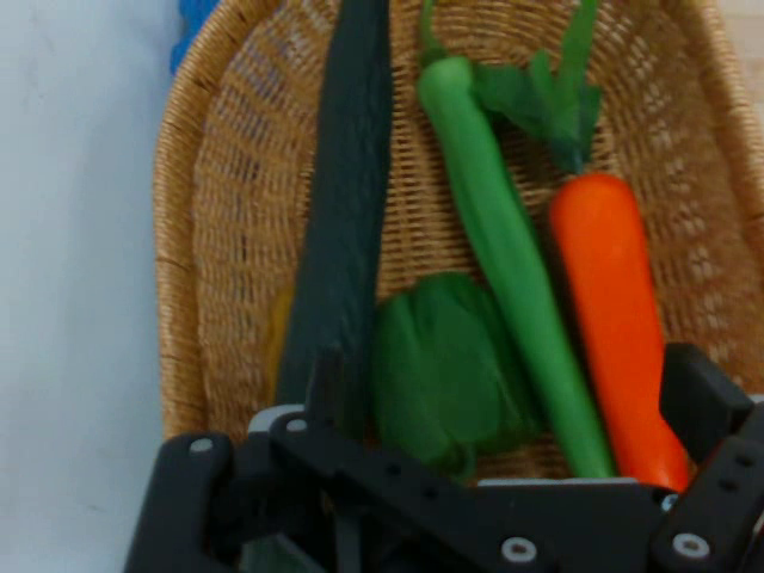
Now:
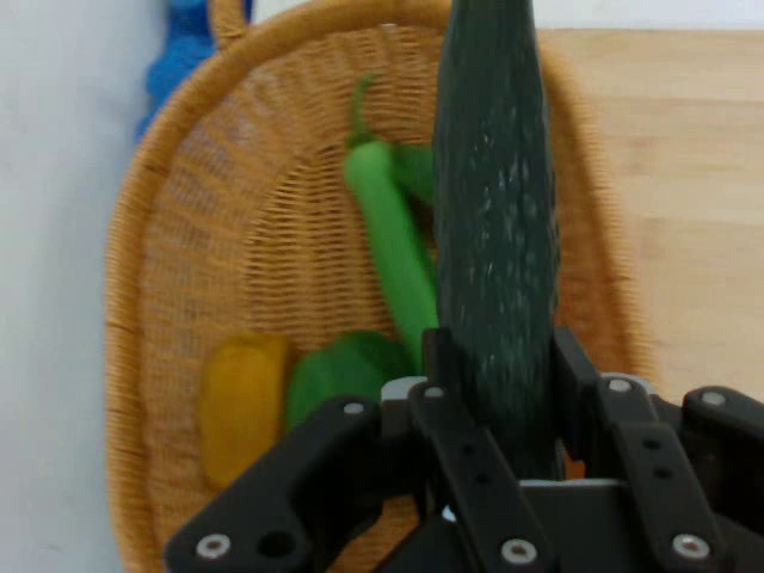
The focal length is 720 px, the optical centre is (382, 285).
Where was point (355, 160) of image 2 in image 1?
[431, 79]
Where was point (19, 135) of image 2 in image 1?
[45, 55]
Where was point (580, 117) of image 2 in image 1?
[714, 22]
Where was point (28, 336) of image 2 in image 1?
[58, 277]
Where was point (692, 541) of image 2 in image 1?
on the gripper
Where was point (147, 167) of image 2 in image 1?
[195, 82]
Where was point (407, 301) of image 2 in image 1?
[495, 239]
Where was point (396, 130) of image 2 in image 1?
[472, 49]
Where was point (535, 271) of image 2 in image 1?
moved
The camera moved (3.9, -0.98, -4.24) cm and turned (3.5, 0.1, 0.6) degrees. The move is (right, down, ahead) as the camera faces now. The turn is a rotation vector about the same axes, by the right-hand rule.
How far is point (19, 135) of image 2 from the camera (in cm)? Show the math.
In image 1: (45, 55)
Lens distortion: small
With the camera's turn undone = (45, 55) rotated by (-3.5, -0.1, -0.6) degrees = (47, 106)
Shift in y = 106 − 135 = -29 px
Pixels from centre = 106 − 285 = -179 px
Depth = (focal length × move down − pixels from centre × move ahead) ÷ shift = (720 × (-0.98) − (-179) × (-4.24)) ÷ (-29) = (-705.6 − 758.96) ÷ (-29) = -1464.56 ÷ (-29) = 50.5 cm
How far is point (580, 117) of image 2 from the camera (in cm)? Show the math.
In image 1: (714, 22)
Lens distortion: small
With the camera's turn undone = (714, 22) rotated by (-3.5, -0.1, -0.6) degrees = (703, 68)
Shift in x = 703 − 580 = 123 px
Pixels from centre = 703 − 382 = 321 px
Depth = (focal length × move right − pixels from centre × move ahead) ÷ shift = (720 × 3.9 − 321 × (-4.24)) ÷ 123 = (2808 − (-1361.04)) ÷ 123 = 4169.04 ÷ 123 = 33.9 cm
